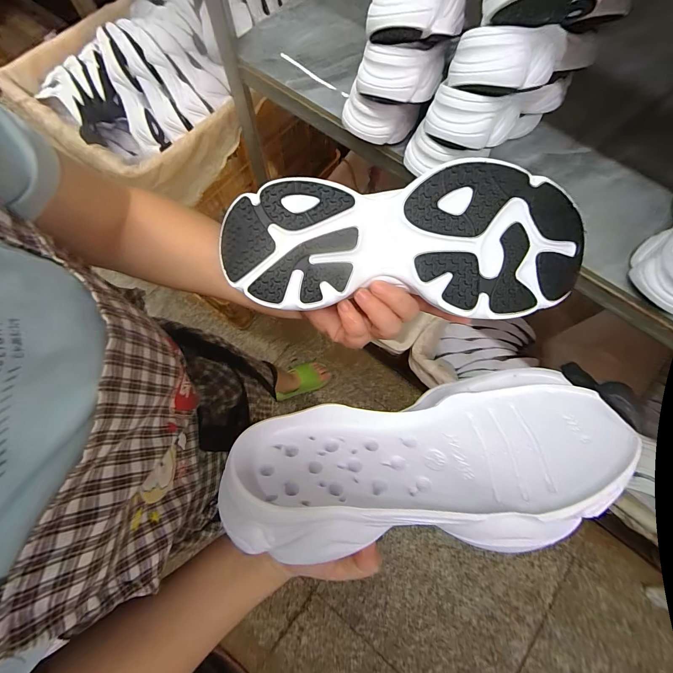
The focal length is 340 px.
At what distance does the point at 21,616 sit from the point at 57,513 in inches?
1.69

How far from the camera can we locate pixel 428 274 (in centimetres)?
24.9

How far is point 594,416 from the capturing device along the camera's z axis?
24.9cm

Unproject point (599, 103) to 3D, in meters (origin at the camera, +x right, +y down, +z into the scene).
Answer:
(0.381, -0.338, 0.489)

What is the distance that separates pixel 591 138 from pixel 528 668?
139.9 cm

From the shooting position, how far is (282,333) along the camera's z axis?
1381mm

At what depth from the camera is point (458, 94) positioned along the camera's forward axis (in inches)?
13.76

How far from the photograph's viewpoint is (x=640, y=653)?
101.5 cm

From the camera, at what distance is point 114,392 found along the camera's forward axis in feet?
0.633

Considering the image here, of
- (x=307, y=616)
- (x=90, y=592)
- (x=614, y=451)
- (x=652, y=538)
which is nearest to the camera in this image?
(x=90, y=592)

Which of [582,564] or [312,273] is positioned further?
[582,564]

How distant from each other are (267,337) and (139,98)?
85.1cm

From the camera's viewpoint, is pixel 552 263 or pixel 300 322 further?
pixel 300 322

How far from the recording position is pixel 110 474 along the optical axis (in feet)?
0.671

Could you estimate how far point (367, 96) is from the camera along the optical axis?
413 mm

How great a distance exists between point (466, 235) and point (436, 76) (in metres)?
0.272

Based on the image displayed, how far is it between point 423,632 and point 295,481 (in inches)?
46.94

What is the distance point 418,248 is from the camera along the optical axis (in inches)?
9.80

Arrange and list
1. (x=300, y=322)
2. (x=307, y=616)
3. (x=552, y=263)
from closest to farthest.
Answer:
(x=552, y=263) → (x=307, y=616) → (x=300, y=322)

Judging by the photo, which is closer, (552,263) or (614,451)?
(614,451)

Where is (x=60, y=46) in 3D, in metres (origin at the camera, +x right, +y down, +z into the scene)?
(-0.603, -0.633, 0.736)

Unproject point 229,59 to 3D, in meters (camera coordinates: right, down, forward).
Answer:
(-0.166, -0.429, 0.522)

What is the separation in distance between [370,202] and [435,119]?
212 mm
